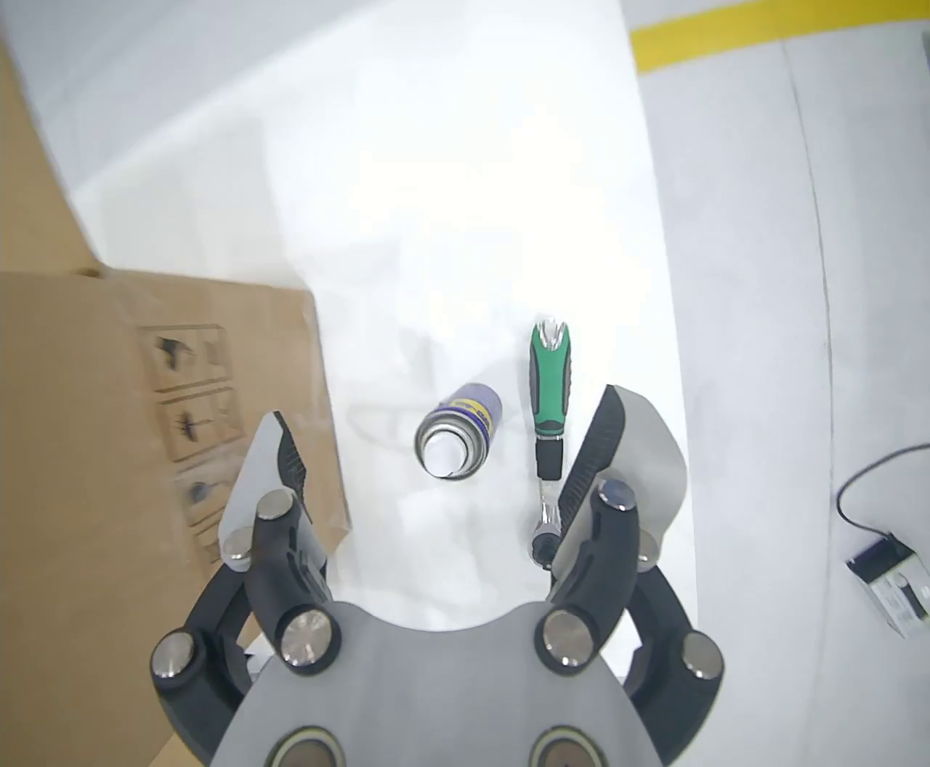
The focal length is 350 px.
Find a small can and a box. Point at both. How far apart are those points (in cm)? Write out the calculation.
Small can: pixel (453, 438), depth ≈ 18.2 cm
Box: pixel (136, 387), depth ≈ 16.1 cm
Offset across the image ≈ 15.2 cm
Depth offset = 18.2 − 16.1 = 2.1 cm
Total distance = √(offset across the image² + depth offset²) = √(15.2² + 2.1²) = 15.3 cm
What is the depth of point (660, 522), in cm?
8.2
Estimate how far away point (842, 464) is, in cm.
75.5
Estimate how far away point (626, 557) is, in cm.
7.0
